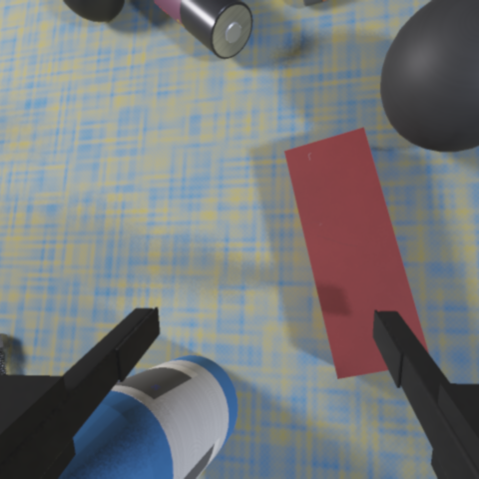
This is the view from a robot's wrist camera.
[request] Do I correct left or right to get aligned with the bottle? Answer in a sentence.
[reply] In the photo, the bottle is found to the left of the gripper.
[request] Do I correct left or right to get aligned with the battery? Answer in a sentence.
[reply] In the photo, the battery is found to the left of the gripper.
[request] Do I correct left or right to get aligned with the block? Answer in a sentence.
[reply] In the photo, the block is found to the right of the gripper.
[request] Do I correct left or right to get aligned with the surface at (179,48)? Answer in a sentence.
[reply] In the photo, the surface at (179,48) is found to the left of the gripper.
[request] Do I correct left or right to get aligned with the surface at (67,142)? Answer in a sentence.
[reply] In the photo, the surface at (67,142) is found to the left of the gripper.
[request] Do I correct left or right to get aligned with the ball at pixel (464,72)? Answer in a sentence.
[reply] In the photo, the ball at pixel (464,72) is found to the right of the gripper.
[request] Is the surface at (77,192) at a distance of less than 10 inches from the tips of the gripper fingers? Return a boolean.
[reply] True
